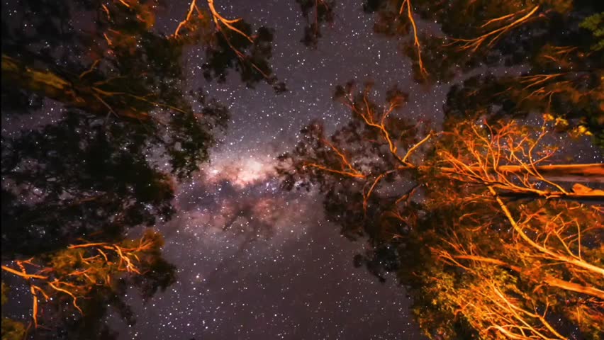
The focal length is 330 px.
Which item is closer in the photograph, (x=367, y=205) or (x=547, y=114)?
(x=547, y=114)

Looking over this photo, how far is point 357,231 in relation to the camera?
920cm

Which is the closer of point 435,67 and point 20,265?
point 20,265

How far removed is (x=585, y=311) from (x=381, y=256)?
4.32 meters

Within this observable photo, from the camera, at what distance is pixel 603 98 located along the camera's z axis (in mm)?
5328

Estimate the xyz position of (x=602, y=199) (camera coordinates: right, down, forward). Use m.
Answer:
(4.44, 0.43, 4.91)

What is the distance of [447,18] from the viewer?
662cm

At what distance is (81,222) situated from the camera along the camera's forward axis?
607 centimetres

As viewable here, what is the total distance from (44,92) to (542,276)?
25.7ft

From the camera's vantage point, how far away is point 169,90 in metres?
6.12

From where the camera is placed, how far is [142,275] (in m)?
7.15

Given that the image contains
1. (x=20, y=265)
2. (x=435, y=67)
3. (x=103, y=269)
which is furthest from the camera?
(x=435, y=67)

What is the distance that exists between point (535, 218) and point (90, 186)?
905cm

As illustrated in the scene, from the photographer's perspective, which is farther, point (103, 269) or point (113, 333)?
point (113, 333)

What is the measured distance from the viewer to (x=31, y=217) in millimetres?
5391

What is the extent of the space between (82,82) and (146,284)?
442cm

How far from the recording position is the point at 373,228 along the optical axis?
29.9 ft

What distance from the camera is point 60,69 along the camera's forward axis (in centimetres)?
447

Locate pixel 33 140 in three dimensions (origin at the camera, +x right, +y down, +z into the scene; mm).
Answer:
(-4531, -497, 5629)

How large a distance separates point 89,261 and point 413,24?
7.74 m

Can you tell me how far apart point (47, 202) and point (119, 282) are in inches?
93.7

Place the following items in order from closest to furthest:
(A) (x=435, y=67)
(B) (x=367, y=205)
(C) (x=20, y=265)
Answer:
(C) (x=20, y=265)
(A) (x=435, y=67)
(B) (x=367, y=205)

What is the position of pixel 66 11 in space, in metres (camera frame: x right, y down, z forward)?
(-3.75, -2.53, 5.31)
